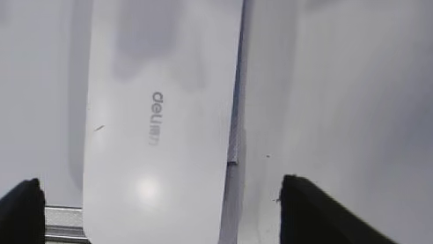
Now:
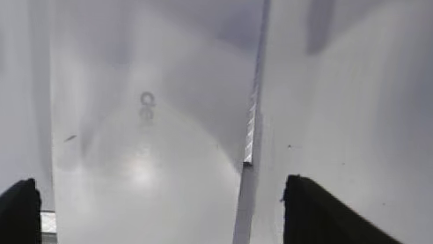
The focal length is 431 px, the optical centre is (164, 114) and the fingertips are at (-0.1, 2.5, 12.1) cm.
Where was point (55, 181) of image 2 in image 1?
[85, 166]
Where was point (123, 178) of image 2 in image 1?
[138, 162]
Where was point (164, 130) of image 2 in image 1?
[170, 125]
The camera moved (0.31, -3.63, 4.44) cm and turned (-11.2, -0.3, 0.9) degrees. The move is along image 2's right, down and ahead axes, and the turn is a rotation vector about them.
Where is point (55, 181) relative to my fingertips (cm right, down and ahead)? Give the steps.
Same point in image 1: (85, 166)
Lens distortion: small
With the camera's turn undone = (85, 166) rotated by (11.2, 0.3, -0.9) degrees = (88, 83)
Shift in y = 83 - 181 = -98 px
Pixels from centre = 83 - 114 = -31 px
Depth = (focal length * move down - pixels from centre * move ahead) / shift = (431 * (-3.63) - (-31) * 4.44) / (-98) = (-1564.53 - (-137.64)) / (-98) = -1426.89 / (-98) = 14.6 cm
Right of the camera = (x - centre x) * depth / focal length = (55 - 164) * 14.6 / 431 = -3.7 cm
Down from the camera = (y - centre y) * depth / focal length = (181 - 114) * 14.6 / 431 = 2.3 cm
From the fingertips = (right, down, depth) - fingertips = (-3.7, 2.3, 14.6) - (-0.1, 2.5, 12.1) = (-3.6, -0.2, 2.5) cm
Would closing now pinch that exact spot? no
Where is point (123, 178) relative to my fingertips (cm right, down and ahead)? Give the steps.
Same point in image 1: (138, 162)
Lens distortion: small
With the camera's turn undone = (138, 162) rotated by (11.2, 0.3, -0.9) degrees = (140, 78)
Shift in y = 78 - 178 = -100 px
Pixels from centre = 78 - 114 = -36 px
Depth = (focal length * move down - pixels from centre * move ahead) / shift = (431 * (-3.63) - (-36) * 4.44) / (-100) = (-1564.53 - (-159.84)) / (-100) = -1404.69 / (-100) = 14.0 cm
Right of the camera = (x - centre x) * depth / focal length = (123 - 164) * 14.0 / 431 = -1.3 cm
Down from the camera = (y - centre y) * depth / focal length = (178 - 114) * 14.0 / 431 = 2.1 cm
From the fingertips = (right, down, depth) - fingertips = (-1.3, 2.1, 14.0) - (-0.1, 2.5, 12.1) = (-1.2, -0.4, 1.9) cm
Would closing now pinch that exact spot? no
